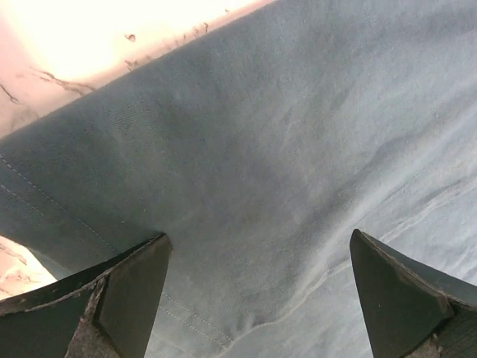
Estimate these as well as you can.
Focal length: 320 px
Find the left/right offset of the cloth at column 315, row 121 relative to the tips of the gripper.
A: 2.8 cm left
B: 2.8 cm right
B
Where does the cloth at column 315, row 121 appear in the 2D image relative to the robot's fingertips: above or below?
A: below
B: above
B
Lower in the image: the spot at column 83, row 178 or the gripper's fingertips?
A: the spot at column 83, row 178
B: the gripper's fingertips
B
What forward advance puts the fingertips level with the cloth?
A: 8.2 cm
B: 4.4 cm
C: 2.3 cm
B
